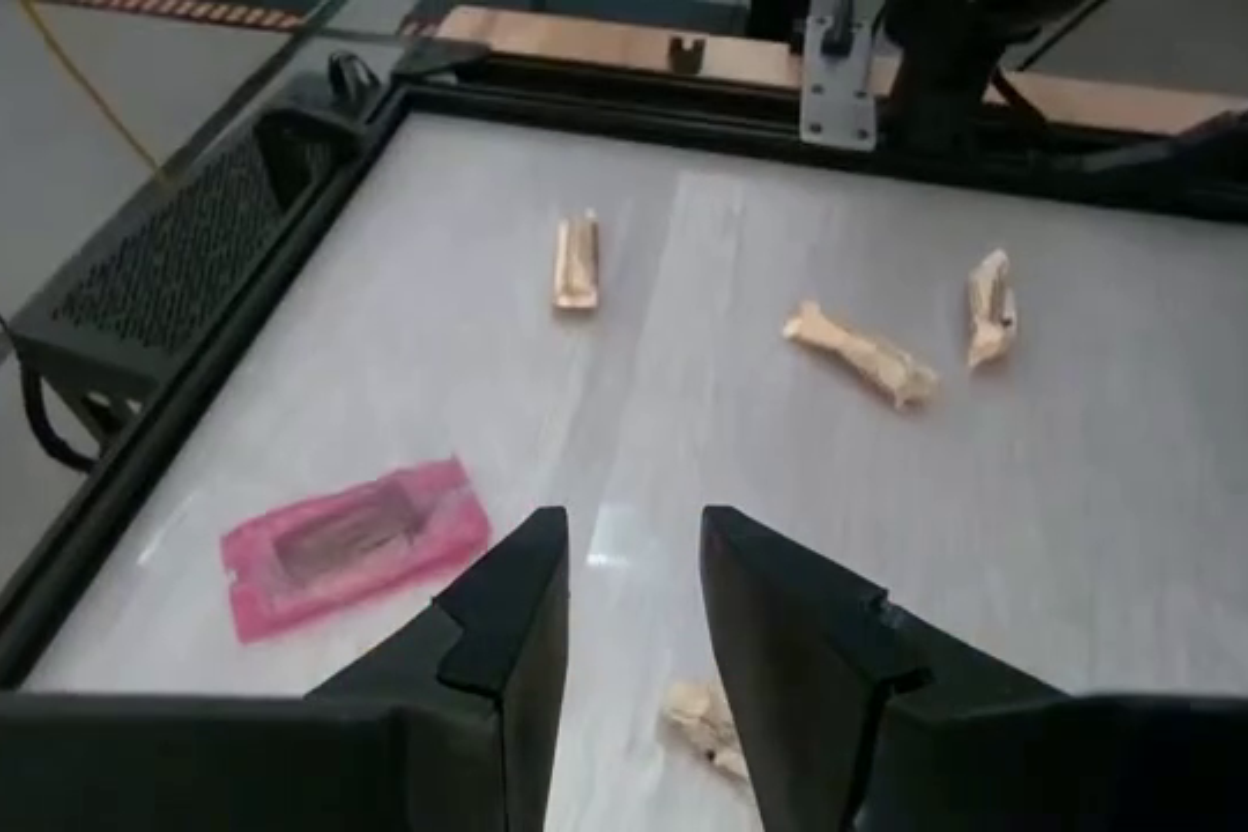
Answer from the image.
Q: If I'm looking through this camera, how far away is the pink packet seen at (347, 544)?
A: The depth is 327 millimetres.
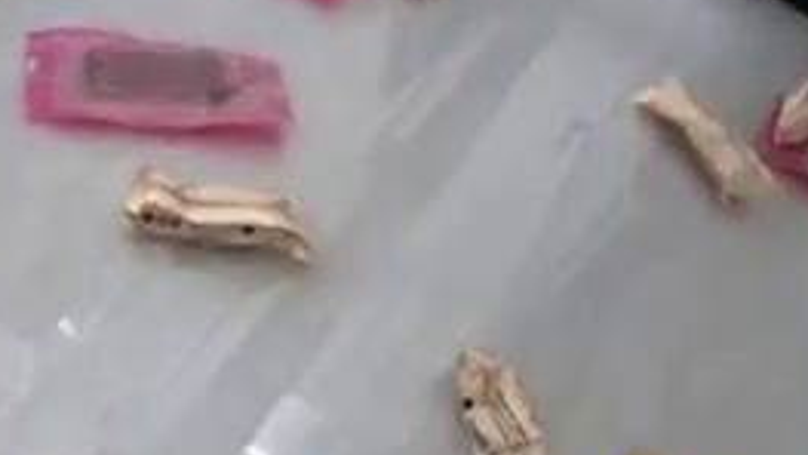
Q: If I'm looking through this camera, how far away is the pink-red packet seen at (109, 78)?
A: The depth is 419 millimetres.
